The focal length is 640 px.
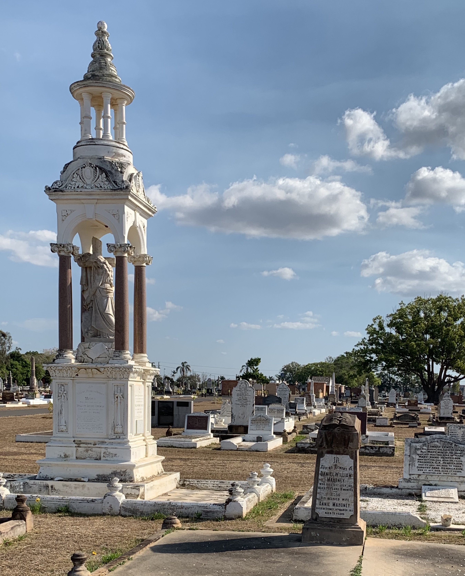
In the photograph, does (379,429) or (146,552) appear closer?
(146,552)

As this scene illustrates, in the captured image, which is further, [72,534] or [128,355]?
[128,355]

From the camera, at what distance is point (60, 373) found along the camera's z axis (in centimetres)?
1207

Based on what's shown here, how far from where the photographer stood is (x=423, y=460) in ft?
41.1

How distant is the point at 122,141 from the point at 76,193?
5.71 ft

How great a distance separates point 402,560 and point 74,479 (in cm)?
659

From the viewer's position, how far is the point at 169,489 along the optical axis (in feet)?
39.9

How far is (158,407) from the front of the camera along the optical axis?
94.4 ft

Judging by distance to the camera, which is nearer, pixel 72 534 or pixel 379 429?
pixel 72 534

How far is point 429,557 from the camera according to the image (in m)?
7.45

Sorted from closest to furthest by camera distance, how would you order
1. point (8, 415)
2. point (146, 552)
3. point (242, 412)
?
1. point (146, 552)
2. point (242, 412)
3. point (8, 415)

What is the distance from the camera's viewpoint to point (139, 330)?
43.8 feet

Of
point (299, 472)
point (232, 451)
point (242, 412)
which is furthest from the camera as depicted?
point (242, 412)

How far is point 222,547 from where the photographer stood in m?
7.79

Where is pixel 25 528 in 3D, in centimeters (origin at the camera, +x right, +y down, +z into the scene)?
(-287, 334, 882)

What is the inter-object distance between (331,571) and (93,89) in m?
10.2

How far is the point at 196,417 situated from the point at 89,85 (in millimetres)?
13901

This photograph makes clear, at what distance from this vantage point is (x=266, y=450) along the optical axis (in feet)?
66.4

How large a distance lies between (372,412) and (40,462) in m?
30.0

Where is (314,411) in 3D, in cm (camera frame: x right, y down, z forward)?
(540, 811, 4169)

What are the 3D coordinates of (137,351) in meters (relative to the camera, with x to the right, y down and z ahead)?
(-1.98, 1.32, 13.20)

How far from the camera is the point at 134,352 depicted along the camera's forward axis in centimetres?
1319

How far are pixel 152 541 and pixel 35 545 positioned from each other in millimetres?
1566
